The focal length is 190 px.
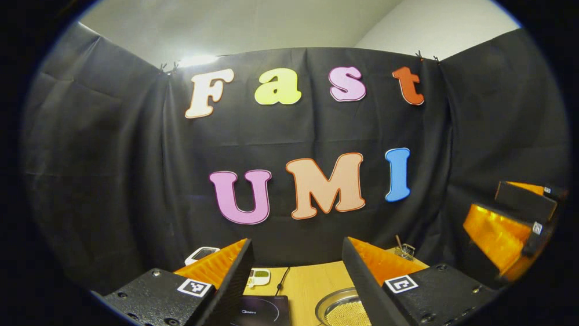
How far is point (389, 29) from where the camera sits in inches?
47.03

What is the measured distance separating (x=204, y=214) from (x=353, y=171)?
2.521 ft

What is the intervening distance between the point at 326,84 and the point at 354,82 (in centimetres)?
15.2

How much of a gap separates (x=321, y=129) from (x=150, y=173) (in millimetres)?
894

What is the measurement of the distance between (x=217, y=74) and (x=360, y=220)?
1.132 m

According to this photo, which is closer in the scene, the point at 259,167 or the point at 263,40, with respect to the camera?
the point at 259,167

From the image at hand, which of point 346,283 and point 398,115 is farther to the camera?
point 398,115

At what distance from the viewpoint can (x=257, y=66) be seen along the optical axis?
2.736 ft

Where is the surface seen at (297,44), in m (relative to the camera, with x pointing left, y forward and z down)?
(-0.094, 1.955, -1.749)

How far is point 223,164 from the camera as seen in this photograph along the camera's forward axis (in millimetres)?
841

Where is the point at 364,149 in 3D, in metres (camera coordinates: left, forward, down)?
(-0.342, 0.791, -0.068)

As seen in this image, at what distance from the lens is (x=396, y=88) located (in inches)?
30.65

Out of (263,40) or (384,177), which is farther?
(263,40)

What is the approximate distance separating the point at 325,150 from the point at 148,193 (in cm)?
90.6

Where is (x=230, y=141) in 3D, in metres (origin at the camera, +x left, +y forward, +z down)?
(0.275, 0.833, -0.111)

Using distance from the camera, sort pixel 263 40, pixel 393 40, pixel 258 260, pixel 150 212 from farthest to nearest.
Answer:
1. pixel 263 40
2. pixel 393 40
3. pixel 258 260
4. pixel 150 212

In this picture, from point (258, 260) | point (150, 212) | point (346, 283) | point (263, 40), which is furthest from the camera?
point (263, 40)

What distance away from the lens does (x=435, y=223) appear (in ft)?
2.533

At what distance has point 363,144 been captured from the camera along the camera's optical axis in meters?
0.791

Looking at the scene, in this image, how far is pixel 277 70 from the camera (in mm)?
820

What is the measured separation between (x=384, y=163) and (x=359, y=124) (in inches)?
9.58

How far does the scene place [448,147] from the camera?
73.8 cm

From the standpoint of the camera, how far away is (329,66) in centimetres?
81.1
